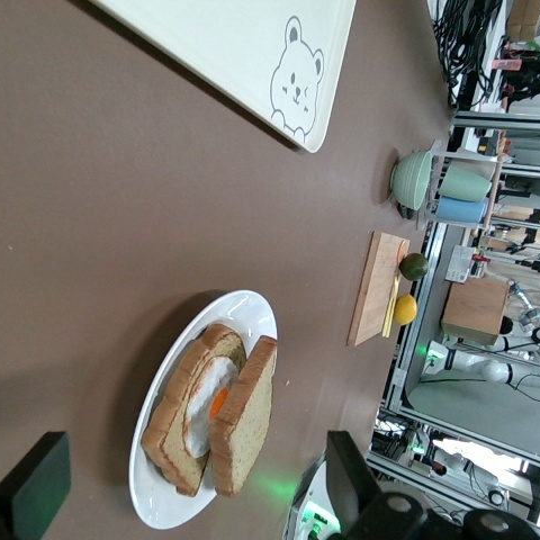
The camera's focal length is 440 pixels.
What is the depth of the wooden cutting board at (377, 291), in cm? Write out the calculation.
Real size ≈ 23.6 cm
Endpoints: (365, 339), (391, 236)
Size in the image = sqrt((391 - 365)^2 + (339 - 236)^2) = 106 px
Depth = focal length * real size / size in the image = 440 * 23.6 / 106 = 98.0 cm
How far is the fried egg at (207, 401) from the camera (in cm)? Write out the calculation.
Real size ≈ 8.7 cm
Endpoints: (188, 452), (225, 356)
Size in the image = sqrt((225 - 188)^2 + (452 - 356)^2) = 103 px
Depth = focal length * real size / size in the image = 440 * 8.7 / 103 = 37.2 cm
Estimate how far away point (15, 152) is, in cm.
21.9
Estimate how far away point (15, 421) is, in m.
0.256
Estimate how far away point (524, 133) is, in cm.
133.2
